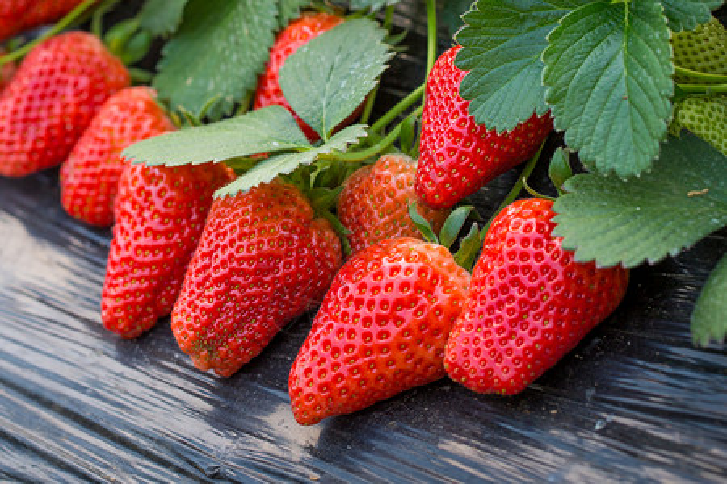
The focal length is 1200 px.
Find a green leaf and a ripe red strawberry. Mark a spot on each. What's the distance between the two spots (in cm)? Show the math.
Green leaf: pixel (223, 139), depth ≈ 32.2 cm
Ripe red strawberry: pixel (527, 304), depth ≈ 28.3 cm
Gap across the image ≈ 8.7 cm
Depth gap = 32.2 - 28.3 = 3.9 cm
Total distance = √(gap across the image² + depth gap²) = √(8.7² + 3.9²) = 9.5 cm
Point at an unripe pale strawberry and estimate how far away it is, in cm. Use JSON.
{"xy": [383, 202], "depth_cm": 32.3}
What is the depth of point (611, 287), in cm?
28.6
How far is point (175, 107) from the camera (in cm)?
37.9
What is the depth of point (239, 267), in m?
0.317
